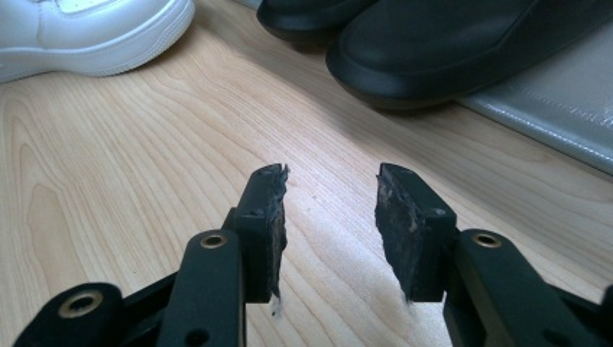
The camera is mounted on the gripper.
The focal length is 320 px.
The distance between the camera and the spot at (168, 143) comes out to 8.6 inches.
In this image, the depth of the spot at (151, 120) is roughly 9.4 inches.
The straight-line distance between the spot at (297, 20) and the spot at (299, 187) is 4.5 inches.
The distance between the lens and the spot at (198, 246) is 2.7 inches.
